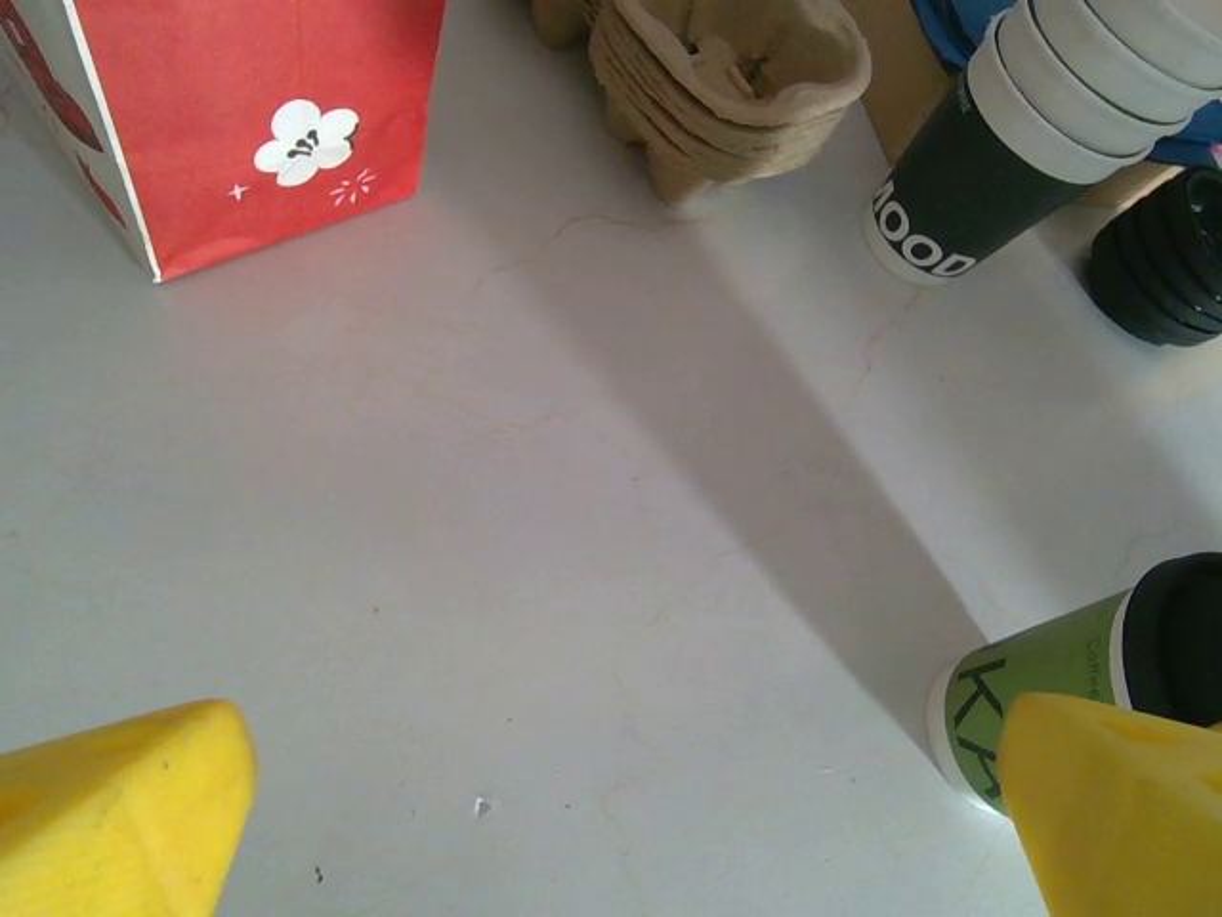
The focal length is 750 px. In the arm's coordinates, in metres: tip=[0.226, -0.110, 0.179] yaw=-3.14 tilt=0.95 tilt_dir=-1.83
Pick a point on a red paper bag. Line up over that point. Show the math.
Red paper bag: at (231, 125)
Where the gripper would land: (443, 792)
Gap right in the image: about -0.090 m
Gap up in the image: about 0.179 m
Image right, in the arm's axes = (cos(yaw), sin(yaw)) = (cos(-3.14), sin(-3.14)) = (-1.000, -0.002)
Image up, in the arm's axes = (-sin(yaw), cos(yaw)) = (0.002, -1.000)
Move = gap right * image right + gap up * image up = -0.090 * (-1.000, -0.002) + 0.179 * (0.002, -1.000) = (0.090, -0.179) m
New position = tip + move = (0.226, -0.110) + (0.090, -0.179) = (0.316, -0.289) m
Distance to move = sqrt(0.090^2 + (-0.179)^2) = 0.200 m
Lined up before moving (within 0.02 m)? 0.200 >= 0.02, so no
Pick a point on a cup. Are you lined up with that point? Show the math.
Cup: at (986, 170)
Where the gripper would land: (443, 792)
Gap right in the image: about 0.201 m
Gap up in the image: about 0.248 m
Image right, in the arm's axes = (cos(yaw), sin(yaw)) = (cos(-3.14), sin(-3.14)) = (-1.000, -0.002)
Image up, in the arm's axes = (-sin(yaw), cos(yaw)) = (0.002, -1.000)
Move = gap right * image right + gap up * image up = 0.201 * (-1.000, -0.002) + 0.248 * (0.002, -1.000) = (-0.201, -0.248) m
New position = tip + move = (0.226, -0.110) + (-0.201, -0.248) = (0.025, -0.358) m
Distance to move = sqrt((-0.201)^2 + (-0.248)^2) = 0.319 m
Lined up (within 0.02 m)? 0.319 >= 0.02, so no
